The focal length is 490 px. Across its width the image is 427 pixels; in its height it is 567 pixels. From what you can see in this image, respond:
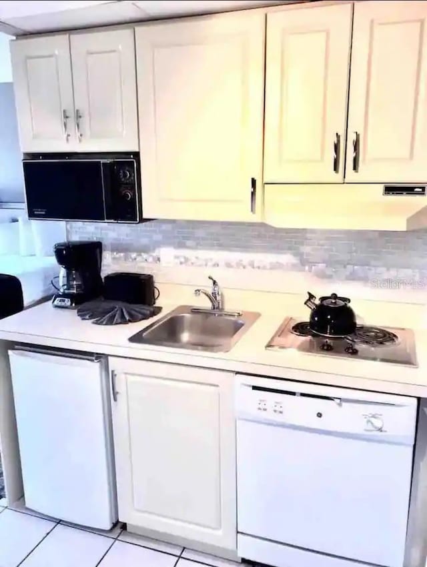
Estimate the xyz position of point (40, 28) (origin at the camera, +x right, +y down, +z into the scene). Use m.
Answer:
(-0.73, -1.07, 2.04)

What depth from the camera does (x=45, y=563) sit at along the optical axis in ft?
6.43

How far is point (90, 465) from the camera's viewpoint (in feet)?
6.70

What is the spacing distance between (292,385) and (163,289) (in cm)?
101

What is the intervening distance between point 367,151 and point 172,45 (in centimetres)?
85

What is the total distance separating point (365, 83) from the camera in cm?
169

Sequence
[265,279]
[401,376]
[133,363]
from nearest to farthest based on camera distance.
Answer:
[401,376]
[133,363]
[265,279]

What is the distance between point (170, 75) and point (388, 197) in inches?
37.9

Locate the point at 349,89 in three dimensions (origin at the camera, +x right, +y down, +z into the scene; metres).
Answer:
(0.48, -0.68, 1.71)

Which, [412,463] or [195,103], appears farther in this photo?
[195,103]

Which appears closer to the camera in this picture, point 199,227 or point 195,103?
point 195,103

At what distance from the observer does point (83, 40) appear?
2012mm

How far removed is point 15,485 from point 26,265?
1108 millimetres

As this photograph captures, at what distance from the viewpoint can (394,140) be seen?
170 cm

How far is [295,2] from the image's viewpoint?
172 centimetres

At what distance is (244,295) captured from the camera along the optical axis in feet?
7.58

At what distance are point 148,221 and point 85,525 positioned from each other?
4.51ft

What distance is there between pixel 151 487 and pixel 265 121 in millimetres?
1521

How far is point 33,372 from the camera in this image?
2047 millimetres

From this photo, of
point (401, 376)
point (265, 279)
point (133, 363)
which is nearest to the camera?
point (401, 376)

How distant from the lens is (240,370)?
5.70 ft

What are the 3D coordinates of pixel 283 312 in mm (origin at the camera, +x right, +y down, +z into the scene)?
(321, 134, 2244)

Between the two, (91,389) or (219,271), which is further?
(219,271)
